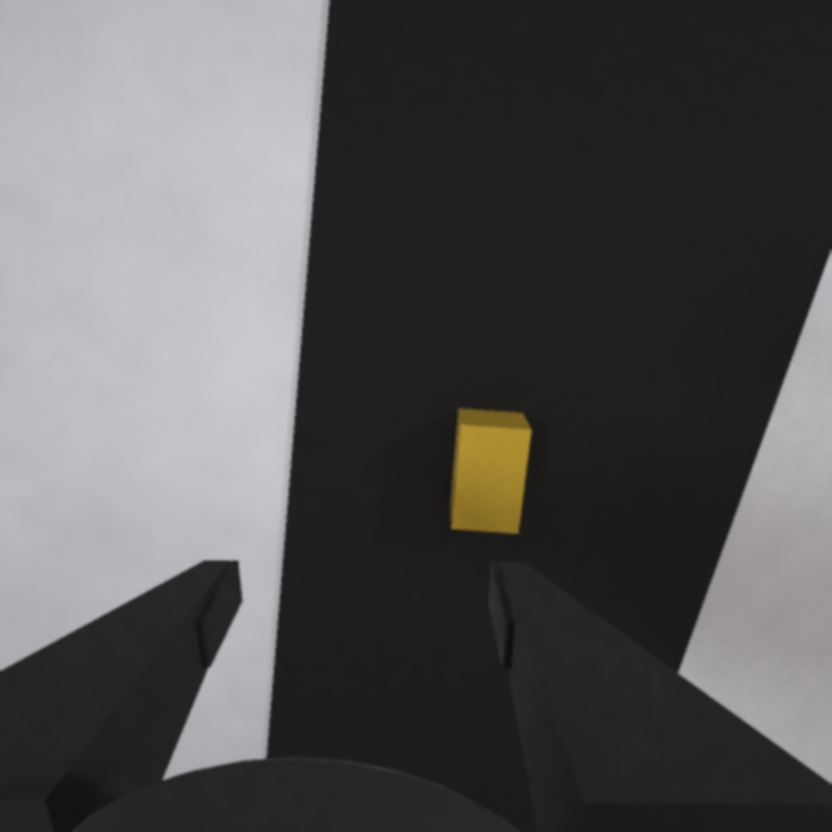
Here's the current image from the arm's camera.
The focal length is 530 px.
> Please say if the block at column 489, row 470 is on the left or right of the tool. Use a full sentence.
To center on the block at column 489, row 470, the arm must translate right.
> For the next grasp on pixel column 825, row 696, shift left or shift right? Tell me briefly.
Measured against the claw, pixel column 825, row 696 lies right.
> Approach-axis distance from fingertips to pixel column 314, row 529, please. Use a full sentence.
The axial distance from the jaws to pixel column 314, row 529 is 12.8 cm.
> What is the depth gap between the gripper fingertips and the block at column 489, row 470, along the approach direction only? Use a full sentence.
Ignoring sideways offset, the block at column 489, row 470 is ahead of the fingertips along the gripper's pointing direction by 10.0 cm.
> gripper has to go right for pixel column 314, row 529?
Nope.
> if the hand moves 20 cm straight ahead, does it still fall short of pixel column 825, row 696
Nope.
